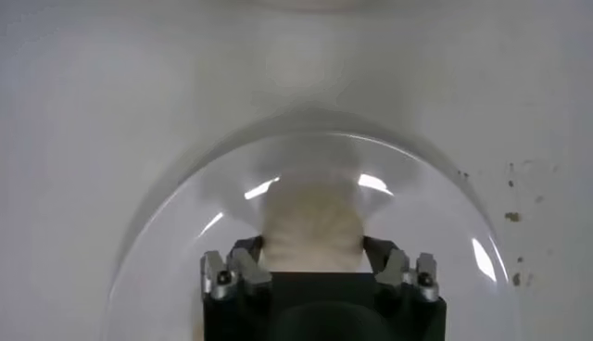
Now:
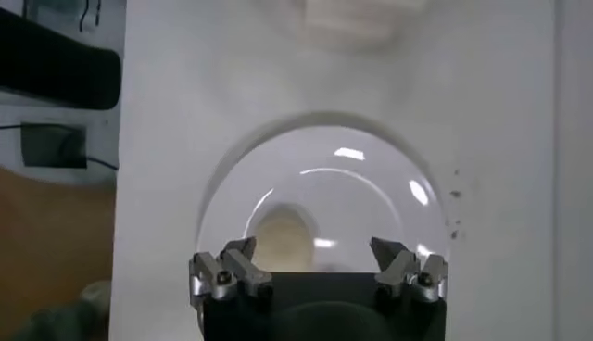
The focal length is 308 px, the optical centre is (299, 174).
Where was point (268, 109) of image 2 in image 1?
[214, 113]
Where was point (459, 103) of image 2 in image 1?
[503, 79]
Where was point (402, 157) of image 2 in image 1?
[431, 171]
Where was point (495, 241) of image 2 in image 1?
[577, 281]
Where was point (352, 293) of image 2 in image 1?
on the gripper
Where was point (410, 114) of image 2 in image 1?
[434, 102]
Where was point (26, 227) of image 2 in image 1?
out of view
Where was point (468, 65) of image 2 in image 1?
[512, 22]
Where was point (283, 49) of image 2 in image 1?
[230, 19]
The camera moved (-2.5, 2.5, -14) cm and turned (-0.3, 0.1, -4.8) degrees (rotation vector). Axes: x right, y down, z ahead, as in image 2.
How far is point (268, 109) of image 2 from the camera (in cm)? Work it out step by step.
In image 1: (214, 113)
Lens distortion: small
Corrected for the turn = (214, 113) rotated by (0.3, -0.1, 4.8) degrees = (219, 104)
Parallax in x = 219 - 268 = -49 px
Pixels from centre = 219 - 299 = -80 px
Depth = (focal length * move right - pixels from centre * move ahead) / parallax = (308 * (-2.5) - (-80) * (-14)) / (-49) = (-770 - 1120) / (-49) = -1890 / (-49) = 38.6 cm
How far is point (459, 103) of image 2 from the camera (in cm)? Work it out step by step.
In image 1: (503, 79)
Lens distortion: small
Corrected for the turn = (503, 79) rotated by (0.3, -0.1, 4.8) degrees = (510, 95)
Parallax in x = 510 - 459 = 51 px
Pixels from centre = 510 - 299 = 211 px
Depth = (focal length * move right - pixels from centre * move ahead) / parallax = (308 * (-2.5) - 211 * (-14)) / 51 = (-770 - (-2954)) / 51 = 2184 / 51 = 42.8 cm
